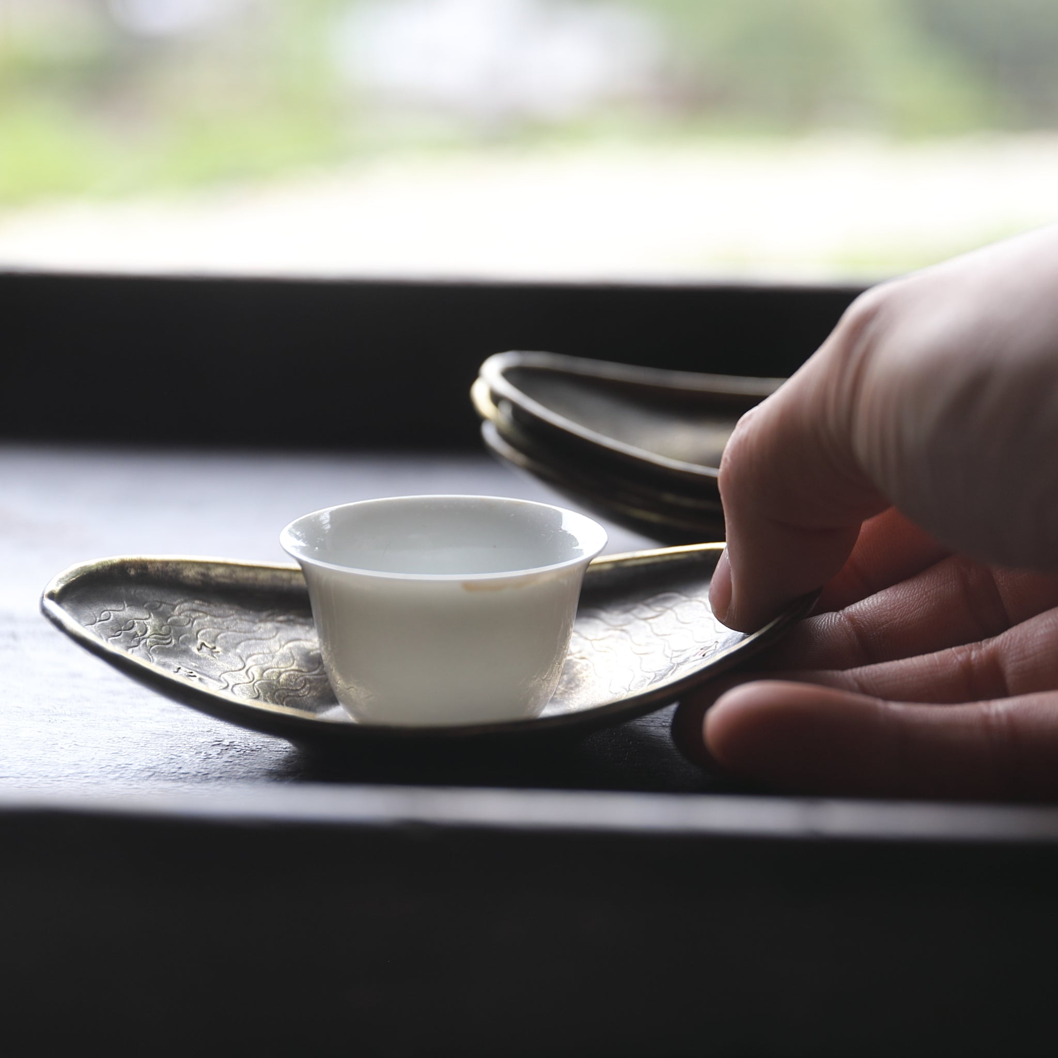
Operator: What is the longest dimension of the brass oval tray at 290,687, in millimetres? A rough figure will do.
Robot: 142 mm.
